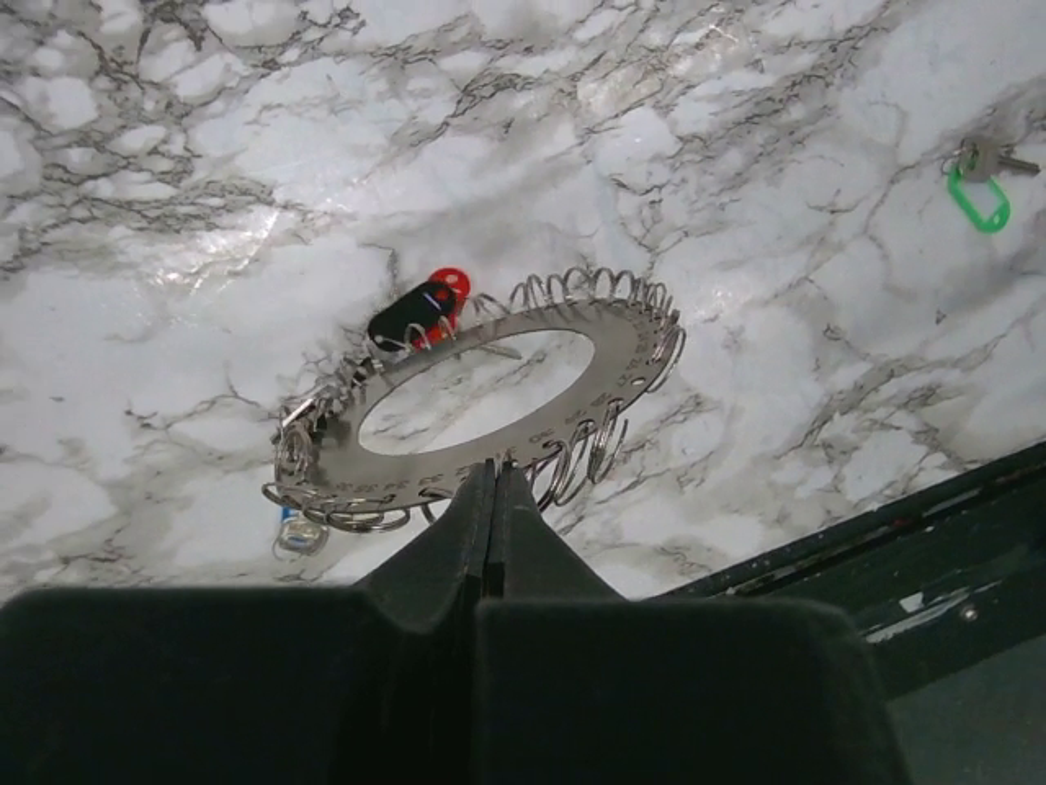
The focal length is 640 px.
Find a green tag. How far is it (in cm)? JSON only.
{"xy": [989, 224], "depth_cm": 36.3}
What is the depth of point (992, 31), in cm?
33.6
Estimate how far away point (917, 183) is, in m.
0.35
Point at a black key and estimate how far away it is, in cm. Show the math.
Location: (430, 301)
Endpoints: (373, 340), (452, 290)
Apparent size = sqrt((452 - 373)^2 + (340 - 290)^2) = 93 px
True size ≈ 4.8 cm
Depth = focal length * true size / apparent size = 640 * 4.8 / 93 = 33.0 cm
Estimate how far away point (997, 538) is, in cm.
43.0
